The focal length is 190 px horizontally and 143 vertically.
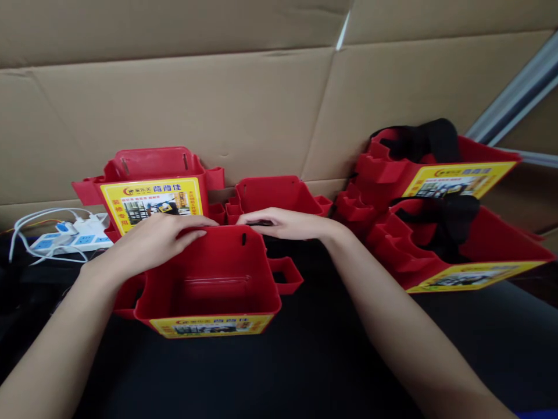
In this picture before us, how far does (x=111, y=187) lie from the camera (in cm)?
18.3

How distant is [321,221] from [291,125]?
231 mm

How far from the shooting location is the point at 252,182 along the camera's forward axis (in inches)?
15.54

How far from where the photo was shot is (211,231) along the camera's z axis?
0.231m

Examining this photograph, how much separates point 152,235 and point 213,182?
15.4 centimetres

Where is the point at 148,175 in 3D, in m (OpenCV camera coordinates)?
(-0.233, -0.084, 0.286)

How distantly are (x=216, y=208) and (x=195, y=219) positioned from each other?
0.165m

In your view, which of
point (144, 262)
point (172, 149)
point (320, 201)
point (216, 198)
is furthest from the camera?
point (320, 201)

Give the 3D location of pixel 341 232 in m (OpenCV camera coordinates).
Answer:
(0.069, 0.035, 0.259)

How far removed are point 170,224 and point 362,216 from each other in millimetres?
369

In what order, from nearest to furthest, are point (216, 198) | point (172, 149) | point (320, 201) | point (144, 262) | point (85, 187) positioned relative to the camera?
point (144, 262), point (85, 187), point (172, 149), point (216, 198), point (320, 201)

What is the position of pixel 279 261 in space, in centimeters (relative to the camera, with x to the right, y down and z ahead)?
(-0.1, 9.0, 26.1)

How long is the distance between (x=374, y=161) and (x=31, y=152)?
0.611 meters

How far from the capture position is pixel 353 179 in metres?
0.472

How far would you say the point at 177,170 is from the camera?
30.3 cm

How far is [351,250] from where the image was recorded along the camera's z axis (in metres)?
0.254

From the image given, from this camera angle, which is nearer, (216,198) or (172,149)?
(172,149)

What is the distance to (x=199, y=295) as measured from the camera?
0.964 feet

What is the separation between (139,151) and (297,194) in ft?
1.134

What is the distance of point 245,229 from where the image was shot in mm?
247

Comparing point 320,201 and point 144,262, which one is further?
point 320,201

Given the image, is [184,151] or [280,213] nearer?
[280,213]

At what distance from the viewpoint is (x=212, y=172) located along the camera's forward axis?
10.46 inches
